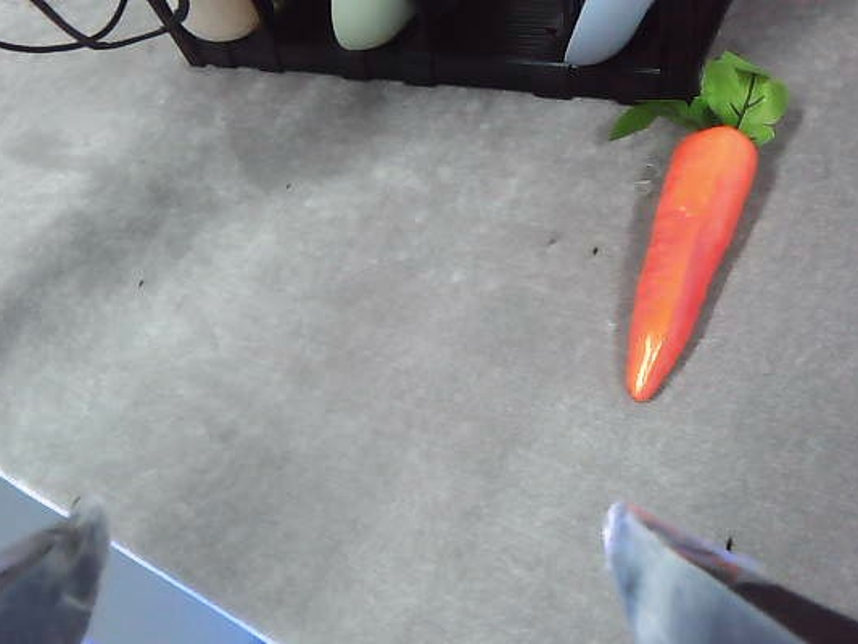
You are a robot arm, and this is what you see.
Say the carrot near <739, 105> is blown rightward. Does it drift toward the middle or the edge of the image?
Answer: the edge
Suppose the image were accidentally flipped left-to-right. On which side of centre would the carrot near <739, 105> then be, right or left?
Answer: left
